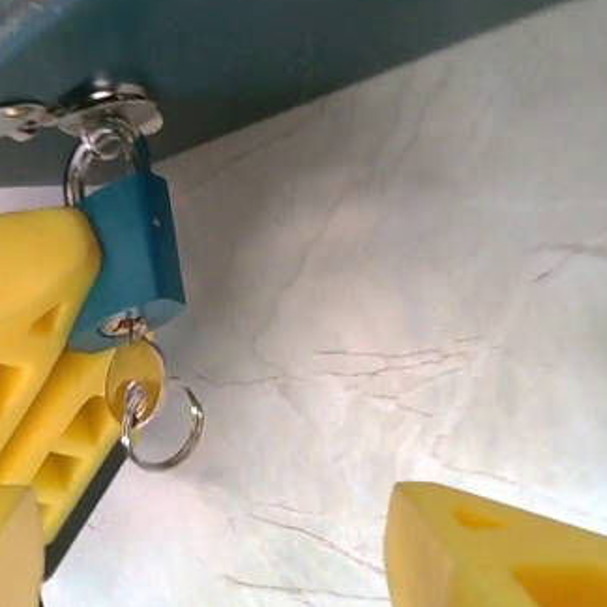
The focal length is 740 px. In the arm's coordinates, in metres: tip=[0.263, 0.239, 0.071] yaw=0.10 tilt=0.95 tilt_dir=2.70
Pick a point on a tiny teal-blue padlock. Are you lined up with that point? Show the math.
Tiny teal-blue padlock: at (135, 293)
Spot straight below the gripper: (469, 432)
Offset right in the image ≈ -0.026 m
Offset up in the image ≈ 0.028 m
Image right, in the arm's axes = (cos(yaw), sin(yaw)) = (cos(0.10), sin(0.10)) = (0.995, 0.100)
Image up, in the arm's axes = (-sin(yaw), cos(yaw)) = (-0.100, 0.995)
Move = offset right * image right + offset up * image up = -0.026 * (0.995, 0.100) + 0.028 * (-0.100, 0.995) = (-0.029, 0.025) m
New position = tip + move = (0.263, 0.239) + (-0.029, 0.025) = (0.234, 0.264) m
Distance to move = sqrt((-0.029)^2 + 0.025^2) = 0.038 m
Lined up (within 0.02 m)? 0.038 >= 0.02, so no
